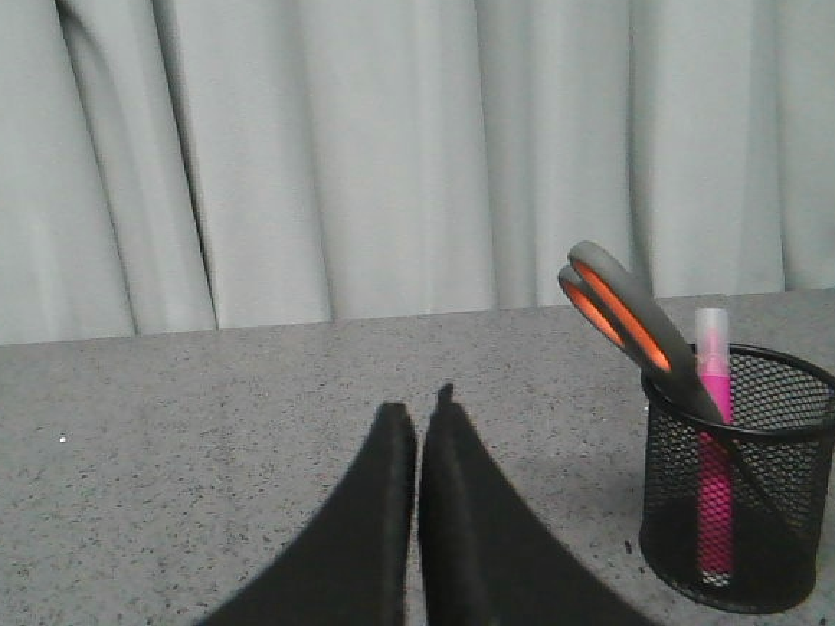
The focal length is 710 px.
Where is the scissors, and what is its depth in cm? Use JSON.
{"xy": [596, 284], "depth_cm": 30.3}
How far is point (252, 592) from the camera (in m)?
0.064
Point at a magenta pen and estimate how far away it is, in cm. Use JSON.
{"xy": [714, 485], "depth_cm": 31.1}
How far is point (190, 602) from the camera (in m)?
0.345
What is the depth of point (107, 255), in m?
0.631
